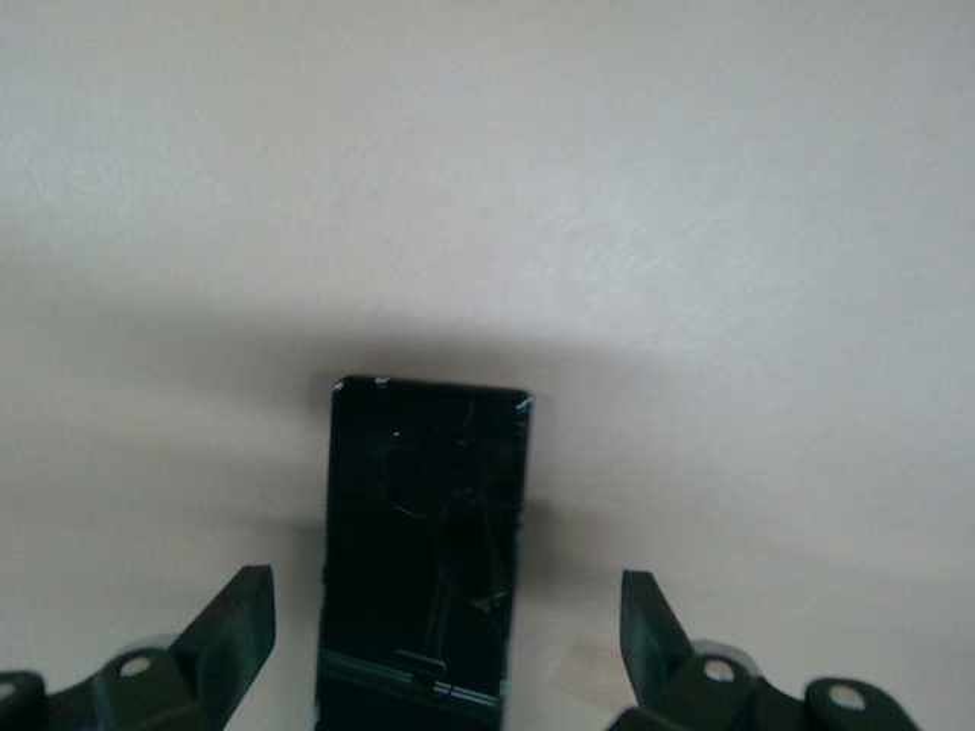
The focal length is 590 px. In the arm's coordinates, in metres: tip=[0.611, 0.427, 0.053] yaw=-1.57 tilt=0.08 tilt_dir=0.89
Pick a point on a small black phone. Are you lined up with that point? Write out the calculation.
Small black phone: at (428, 457)
Going straight down, the gripper lands at: (464, 540)
Error right in the image: about -0.012 m
Error up in the image: about 0.028 m
Image right, in the arm's axes = (cos(yaw), sin(yaw)) = (cos(-1.57), sin(-1.57)) = (0.001, -1.000)
Image up, in the arm's axes = (-sin(yaw), cos(yaw)) = (1.000, 0.001)
Move = error right * image right + error up * image up = -0.012 * (0.001, -1.000) + 0.028 * (1.000, 0.001) = (0.028, 0.012) m
Goal = tip + move = (0.611, 0.427) + (0.028, 0.012) = (0.639, 0.439) m
Distance to move = sqrt(0.028^2 + 0.012^2) = 0.030 m
Lined up (within 0.02 m)? 0.030 >= 0.02, so no
